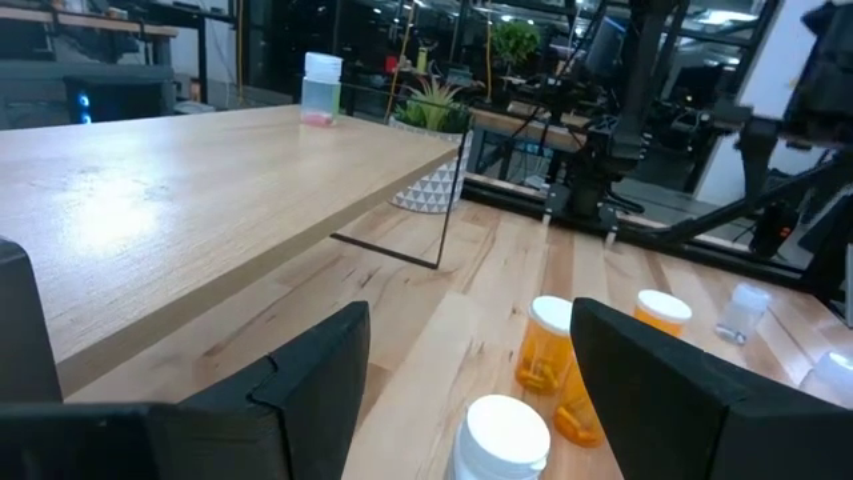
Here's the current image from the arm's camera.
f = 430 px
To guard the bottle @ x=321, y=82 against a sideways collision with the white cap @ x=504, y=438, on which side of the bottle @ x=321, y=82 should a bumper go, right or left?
right

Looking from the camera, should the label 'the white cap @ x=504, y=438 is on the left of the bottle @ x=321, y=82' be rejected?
yes

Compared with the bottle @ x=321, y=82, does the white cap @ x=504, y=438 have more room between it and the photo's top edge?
yes

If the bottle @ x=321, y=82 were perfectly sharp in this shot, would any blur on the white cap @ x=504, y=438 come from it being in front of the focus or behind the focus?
in front of the focus

